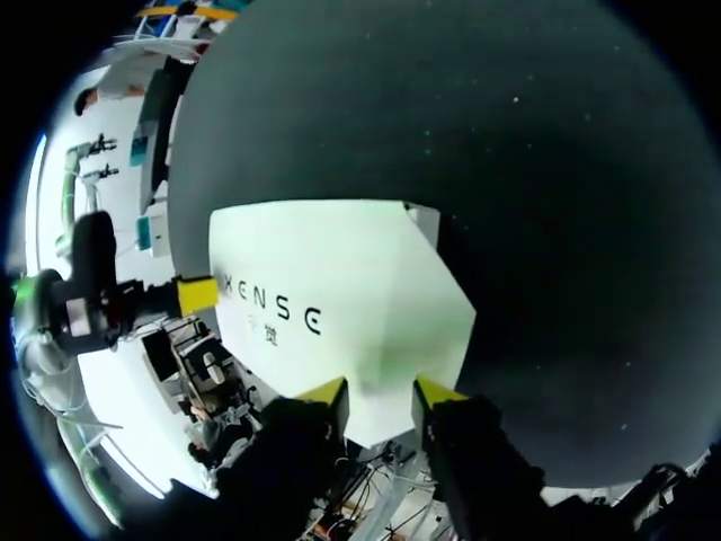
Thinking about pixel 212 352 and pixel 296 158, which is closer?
pixel 296 158

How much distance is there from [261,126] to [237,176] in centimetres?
6.6

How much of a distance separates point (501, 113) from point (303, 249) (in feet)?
0.437

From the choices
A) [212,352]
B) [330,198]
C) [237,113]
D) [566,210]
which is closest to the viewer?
[566,210]

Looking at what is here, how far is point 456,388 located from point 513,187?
0.425ft

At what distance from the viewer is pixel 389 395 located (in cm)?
11.8

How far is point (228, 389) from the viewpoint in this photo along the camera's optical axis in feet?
7.735

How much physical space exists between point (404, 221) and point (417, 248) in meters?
0.012

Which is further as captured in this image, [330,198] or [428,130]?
[330,198]

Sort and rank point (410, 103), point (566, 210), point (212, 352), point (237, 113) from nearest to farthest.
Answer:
point (566, 210) → point (410, 103) → point (237, 113) → point (212, 352)

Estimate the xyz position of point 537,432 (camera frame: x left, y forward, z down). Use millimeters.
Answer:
(-119, 120, 106)

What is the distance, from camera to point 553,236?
0.094m

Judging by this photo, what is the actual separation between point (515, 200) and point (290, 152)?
0.559 feet

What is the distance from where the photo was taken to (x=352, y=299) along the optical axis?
0.111 metres

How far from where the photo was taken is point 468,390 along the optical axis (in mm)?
141

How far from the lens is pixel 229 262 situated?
0.169m

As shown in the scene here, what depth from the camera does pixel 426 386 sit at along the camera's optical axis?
0.331 ft

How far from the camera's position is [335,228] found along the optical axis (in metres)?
0.108

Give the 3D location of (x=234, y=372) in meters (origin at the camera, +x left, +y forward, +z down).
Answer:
(1.850, 2.540, 1.089)

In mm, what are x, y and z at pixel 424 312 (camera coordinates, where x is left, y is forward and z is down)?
(-21, 103, 11)

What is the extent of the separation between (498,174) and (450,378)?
110mm

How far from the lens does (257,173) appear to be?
190mm

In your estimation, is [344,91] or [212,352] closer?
[344,91]
